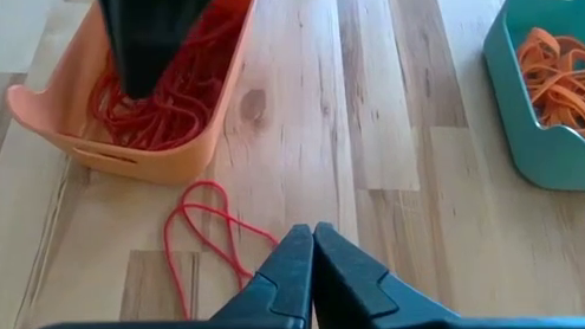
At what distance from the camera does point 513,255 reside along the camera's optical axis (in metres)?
0.237

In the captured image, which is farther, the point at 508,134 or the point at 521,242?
the point at 508,134

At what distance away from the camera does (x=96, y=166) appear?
21.7 cm

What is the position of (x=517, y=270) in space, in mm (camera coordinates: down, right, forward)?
(64, 134, 233)

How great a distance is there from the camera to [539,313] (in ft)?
0.731

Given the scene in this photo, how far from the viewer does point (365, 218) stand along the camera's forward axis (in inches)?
9.31

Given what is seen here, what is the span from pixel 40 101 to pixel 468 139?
0.267m

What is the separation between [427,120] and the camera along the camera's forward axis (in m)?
0.275

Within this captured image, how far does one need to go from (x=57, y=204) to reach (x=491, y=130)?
0.288 m

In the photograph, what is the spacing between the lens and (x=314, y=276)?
0.275 ft

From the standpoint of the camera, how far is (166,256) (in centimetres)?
21.2

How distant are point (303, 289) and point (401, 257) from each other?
17.5 centimetres

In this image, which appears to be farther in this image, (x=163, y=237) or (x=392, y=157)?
(x=392, y=157)

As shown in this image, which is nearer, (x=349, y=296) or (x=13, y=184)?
(x=349, y=296)

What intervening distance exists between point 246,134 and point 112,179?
87 millimetres

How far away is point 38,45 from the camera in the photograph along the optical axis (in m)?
0.266

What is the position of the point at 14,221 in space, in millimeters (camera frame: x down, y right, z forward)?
(33, -158, 210)

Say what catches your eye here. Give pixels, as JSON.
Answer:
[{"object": "orange basket", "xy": [118, 103]}]
